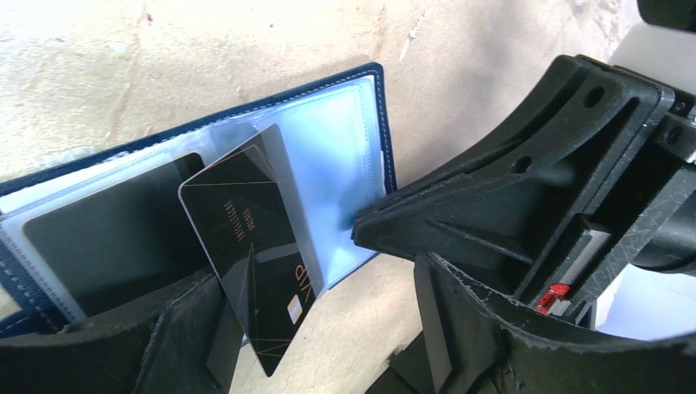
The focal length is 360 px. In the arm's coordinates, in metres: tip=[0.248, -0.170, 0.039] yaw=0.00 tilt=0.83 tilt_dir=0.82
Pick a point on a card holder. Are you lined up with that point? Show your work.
Card holder: pixel (329, 114)
Going straight down, the gripper lands at: (311, 242)
Error right in the picture ~ 0.015 m
Error up in the picture ~ 0.057 m
Picture right, in the arm's axes = (cos(yaw), sin(yaw)) = (cos(0.00), sin(0.00)) = (1.000, 0.000)
Picture up, in the arm's axes = (-sin(yaw), cos(yaw)) = (0.000, 1.000)
Move = error right * picture right + error up * picture up = 0.015 * (1.000, 0.000) + 0.057 * (0.000, 1.000) = (0.015, 0.057) m
New position = tip + move = (0.248, -0.170) + (0.015, 0.057) = (0.263, -0.113) m
Length of the move = sqrt(0.015**2 + 0.057**2) = 0.059 m
Lined up (within 0.02 m)? 0.059 >= 0.02, so no
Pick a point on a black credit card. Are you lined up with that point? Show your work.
Black credit card: pixel (231, 197)
Going straight down, the gripper lands at: (311, 242)
Error right in the picture ~ -0.040 m
Error up in the picture ~ 0.031 m
Picture right, in the arm's axes = (cos(yaw), sin(yaw)) = (cos(0.00), sin(0.00)) = (1.000, 0.000)
Picture up, in the arm's axes = (-sin(yaw), cos(yaw)) = (0.000, 1.000)
Move = error right * picture right + error up * picture up = -0.040 * (1.000, 0.000) + 0.031 * (0.000, 1.000) = (-0.040, 0.031) m
New position = tip + move = (0.248, -0.170) + (-0.040, 0.031) = (0.208, -0.139) m
Length of the move = sqrt((-0.040)**2 + 0.031**2) = 0.051 m
Lined up (within 0.02 m)? 0.051 >= 0.02, so no
